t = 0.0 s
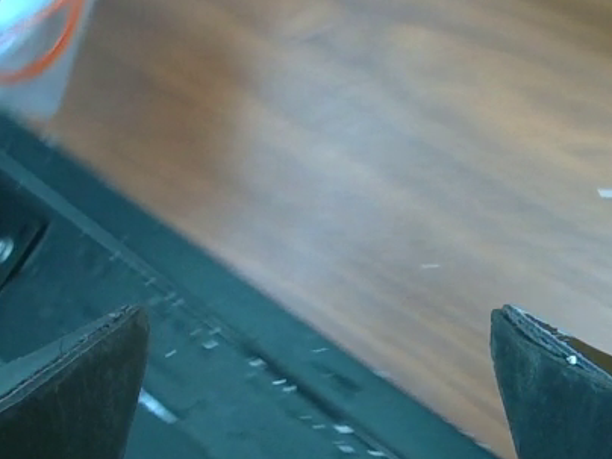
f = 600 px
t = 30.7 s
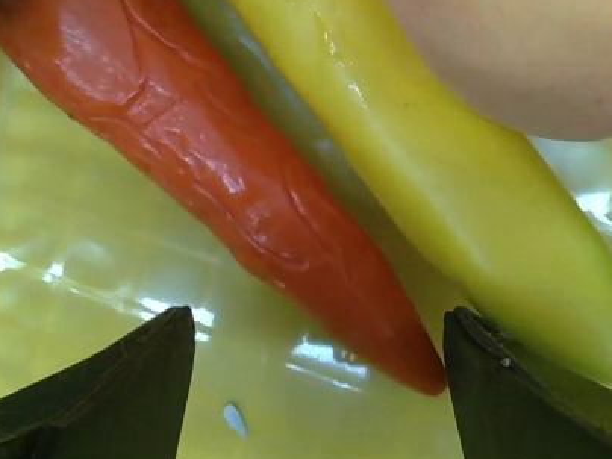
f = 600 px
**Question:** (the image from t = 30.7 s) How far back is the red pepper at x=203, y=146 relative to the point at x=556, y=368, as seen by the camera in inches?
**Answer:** ~1.4in

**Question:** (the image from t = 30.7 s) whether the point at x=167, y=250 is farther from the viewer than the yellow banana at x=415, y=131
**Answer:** yes

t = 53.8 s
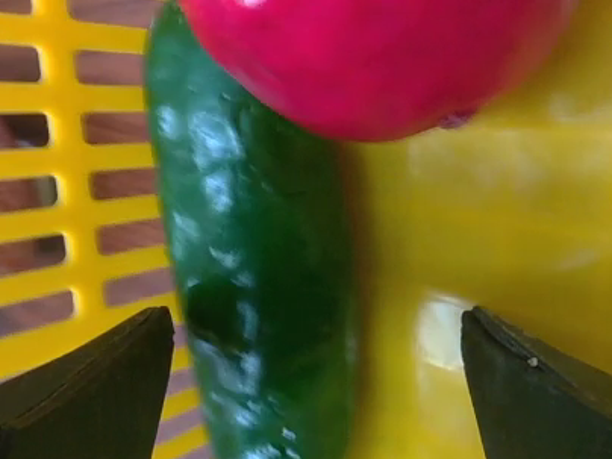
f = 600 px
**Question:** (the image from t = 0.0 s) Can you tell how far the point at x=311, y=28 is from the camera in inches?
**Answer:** ~16.1in

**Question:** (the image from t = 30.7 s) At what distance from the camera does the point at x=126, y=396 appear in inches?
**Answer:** ~3.9in

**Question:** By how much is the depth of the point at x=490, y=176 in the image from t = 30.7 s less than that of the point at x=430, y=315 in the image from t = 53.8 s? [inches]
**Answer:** 1.5in

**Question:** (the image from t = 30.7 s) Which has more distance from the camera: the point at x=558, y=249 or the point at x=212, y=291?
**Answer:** the point at x=212, y=291

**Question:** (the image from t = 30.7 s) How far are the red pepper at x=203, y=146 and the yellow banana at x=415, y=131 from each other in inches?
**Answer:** ~1.8in

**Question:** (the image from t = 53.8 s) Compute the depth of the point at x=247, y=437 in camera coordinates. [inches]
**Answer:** ~5.9in

